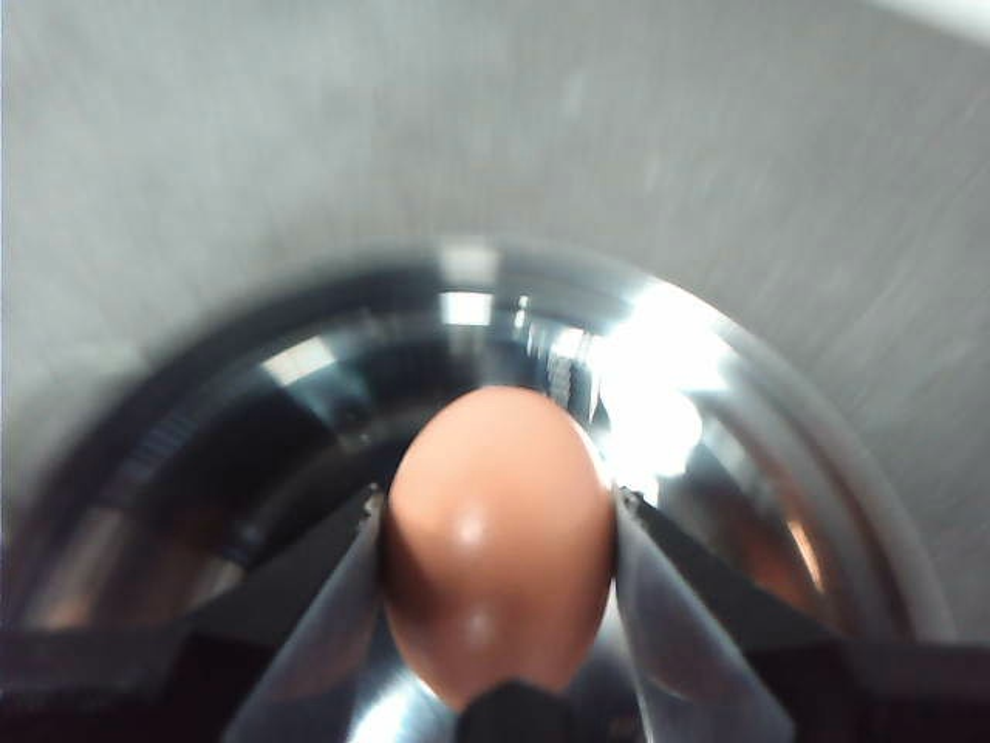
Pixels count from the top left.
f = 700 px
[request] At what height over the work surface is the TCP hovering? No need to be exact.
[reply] 0.18 m
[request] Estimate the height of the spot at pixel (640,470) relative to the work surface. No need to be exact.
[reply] 0.09 m
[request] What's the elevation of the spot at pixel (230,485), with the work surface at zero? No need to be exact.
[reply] 0.10 m
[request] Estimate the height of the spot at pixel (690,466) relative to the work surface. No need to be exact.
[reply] 0.10 m
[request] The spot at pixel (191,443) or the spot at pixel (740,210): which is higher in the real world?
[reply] The spot at pixel (191,443)
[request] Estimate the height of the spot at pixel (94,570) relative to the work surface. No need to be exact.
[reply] 0.11 m
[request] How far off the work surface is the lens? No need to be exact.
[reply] 0.31 m
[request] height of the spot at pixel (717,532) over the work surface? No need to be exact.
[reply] 0.09 m
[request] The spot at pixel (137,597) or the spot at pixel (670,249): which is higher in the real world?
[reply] The spot at pixel (137,597)
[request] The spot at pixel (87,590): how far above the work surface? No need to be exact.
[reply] 0.11 m
